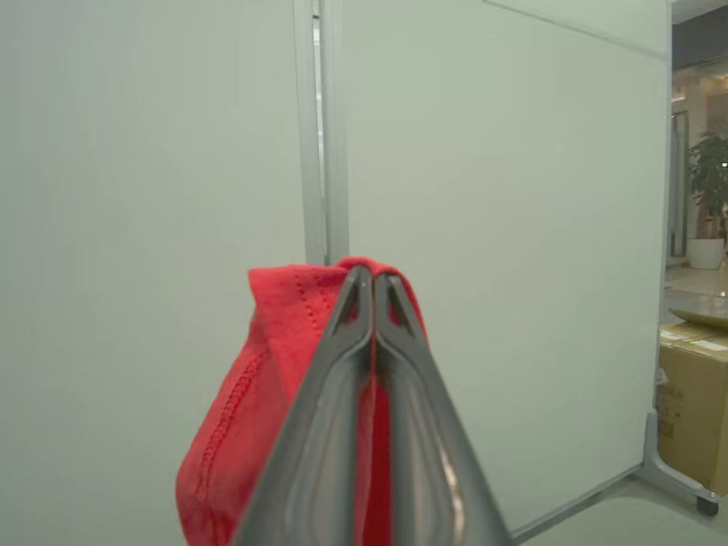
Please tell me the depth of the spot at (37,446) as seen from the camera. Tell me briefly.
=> Relative to the camera, the spot at (37,446) sits at a depth of 0.397 metres.
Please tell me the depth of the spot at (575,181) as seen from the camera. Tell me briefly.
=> Relative to the camera, the spot at (575,181) sits at a depth of 0.733 metres.
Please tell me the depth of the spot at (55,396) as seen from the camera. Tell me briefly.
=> Relative to the camera, the spot at (55,396) sits at a depth of 0.412 metres.
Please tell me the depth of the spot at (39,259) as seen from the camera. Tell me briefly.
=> Relative to the camera, the spot at (39,259) sits at a depth of 0.396 metres.
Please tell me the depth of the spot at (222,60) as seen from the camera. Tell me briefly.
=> Relative to the camera, the spot at (222,60) sits at a depth of 0.430 metres.
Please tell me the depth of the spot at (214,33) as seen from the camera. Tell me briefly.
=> Relative to the camera, the spot at (214,33) sits at a depth of 0.422 metres.
